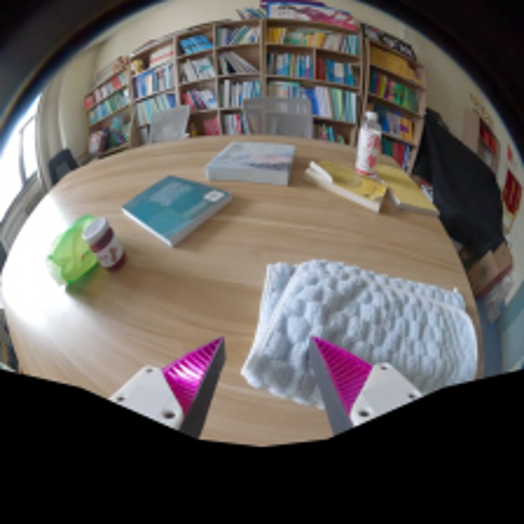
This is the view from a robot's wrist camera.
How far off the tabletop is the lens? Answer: 24.4 centimetres.
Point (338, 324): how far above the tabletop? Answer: 4.6 centimetres.
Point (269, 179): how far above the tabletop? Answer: 1.6 centimetres.
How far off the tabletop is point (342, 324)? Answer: 4.5 centimetres.
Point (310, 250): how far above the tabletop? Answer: 0.0 centimetres.
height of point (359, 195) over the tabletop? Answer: 2.1 centimetres.
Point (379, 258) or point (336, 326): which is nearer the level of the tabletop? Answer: Point (379, 258).
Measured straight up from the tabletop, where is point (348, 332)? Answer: 4.3 centimetres.
